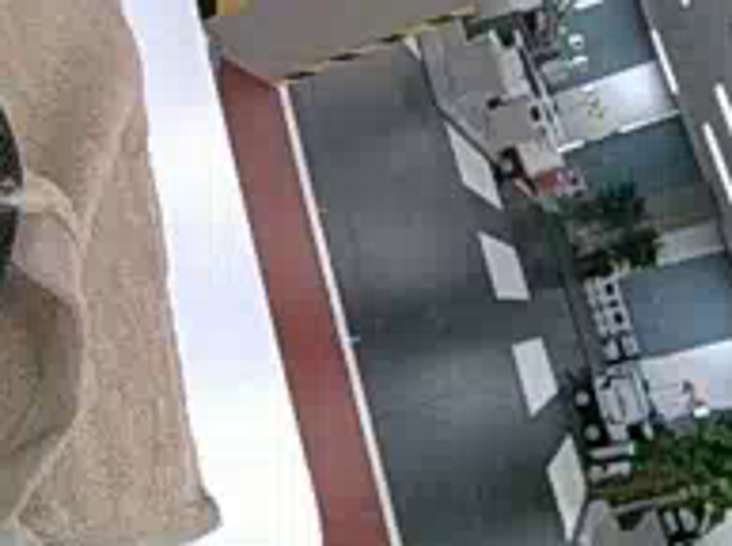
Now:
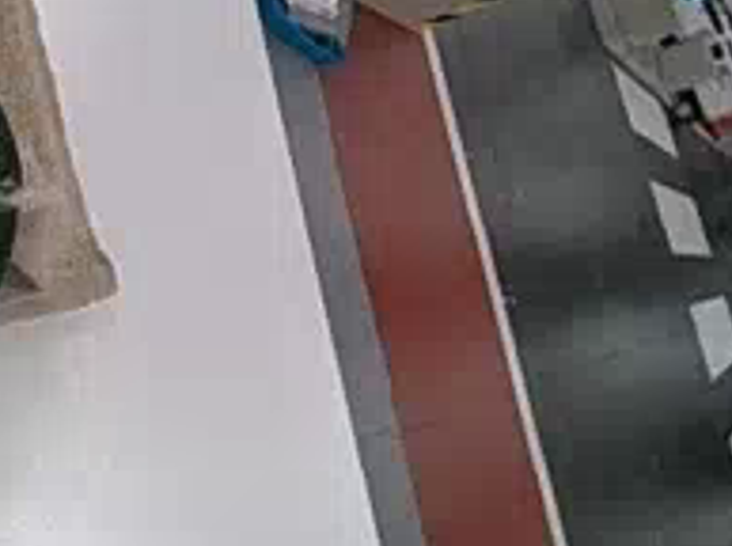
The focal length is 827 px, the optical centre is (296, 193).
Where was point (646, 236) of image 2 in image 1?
[474, 283]
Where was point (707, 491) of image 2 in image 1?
[530, 519]
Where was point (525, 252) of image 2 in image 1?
[370, 295]
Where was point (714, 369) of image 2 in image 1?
[534, 404]
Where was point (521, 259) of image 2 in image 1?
[366, 302]
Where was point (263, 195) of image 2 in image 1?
[237, 230]
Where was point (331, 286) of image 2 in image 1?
hidden
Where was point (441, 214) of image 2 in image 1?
[296, 259]
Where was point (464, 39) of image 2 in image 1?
[316, 96]
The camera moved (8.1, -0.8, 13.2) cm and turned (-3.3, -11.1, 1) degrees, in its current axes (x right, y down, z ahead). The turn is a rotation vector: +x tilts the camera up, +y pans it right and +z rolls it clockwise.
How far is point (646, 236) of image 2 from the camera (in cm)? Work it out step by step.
Match in image 1: (474, 283)
Lens distortion: small
Corrected for the turn = (474, 283) rotated by (3.3, 11.1, -1) degrees = (651, 234)
Parallax in x = 651 - 646 = 5 px, too small to triangulate
Depth by eye ≈ 539.3 cm
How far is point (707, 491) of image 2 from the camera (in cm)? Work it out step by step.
Match in image 1: (530, 519)
Lens distortion: small
Corrected for the turn = (530, 519) rotated by (3.3, 11.1, -1) degrees = (714, 482)
Parallax in y = 482 - 491 = -9 px, too small to triangulate
Depth by eye ≈ 467.0 cm
